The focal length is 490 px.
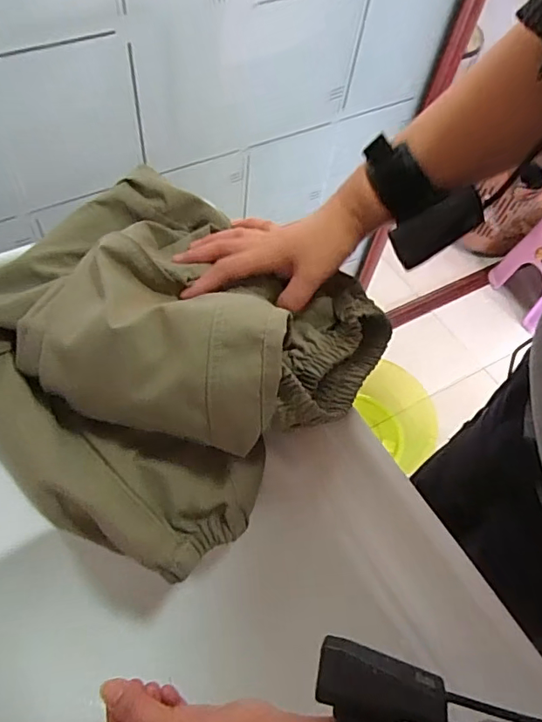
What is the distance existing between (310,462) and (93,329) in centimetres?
21.4

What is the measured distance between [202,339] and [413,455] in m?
1.093

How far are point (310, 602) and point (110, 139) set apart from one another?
0.567 metres

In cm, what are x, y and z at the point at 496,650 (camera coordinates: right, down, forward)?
(15.2, 19.6, 33.0)

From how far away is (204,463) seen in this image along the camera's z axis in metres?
0.411

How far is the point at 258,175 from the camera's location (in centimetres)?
77.1

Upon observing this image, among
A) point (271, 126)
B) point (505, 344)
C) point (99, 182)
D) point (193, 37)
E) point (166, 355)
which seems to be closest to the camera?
point (166, 355)

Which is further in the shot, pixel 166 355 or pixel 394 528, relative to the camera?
pixel 394 528

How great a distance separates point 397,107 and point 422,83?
47 mm

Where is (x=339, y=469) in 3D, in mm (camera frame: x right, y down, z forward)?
(58, 94, 421)

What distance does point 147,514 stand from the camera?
15.16 inches

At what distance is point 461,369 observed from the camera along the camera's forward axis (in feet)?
5.599

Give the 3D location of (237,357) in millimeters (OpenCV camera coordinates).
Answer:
(-23, -2, 342)

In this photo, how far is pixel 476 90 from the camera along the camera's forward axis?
14.68 inches

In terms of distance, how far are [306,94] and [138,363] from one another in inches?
21.01

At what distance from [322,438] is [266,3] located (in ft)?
1.636

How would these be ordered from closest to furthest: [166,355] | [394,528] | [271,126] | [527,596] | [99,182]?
[166,355], [394,528], [527,596], [99,182], [271,126]

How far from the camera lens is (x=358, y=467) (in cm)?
41.4

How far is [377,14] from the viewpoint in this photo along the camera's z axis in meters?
0.676

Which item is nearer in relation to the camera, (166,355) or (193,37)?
(166,355)

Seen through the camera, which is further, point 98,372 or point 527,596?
point 527,596

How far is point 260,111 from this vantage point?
2.275ft

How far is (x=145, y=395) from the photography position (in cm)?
34.9
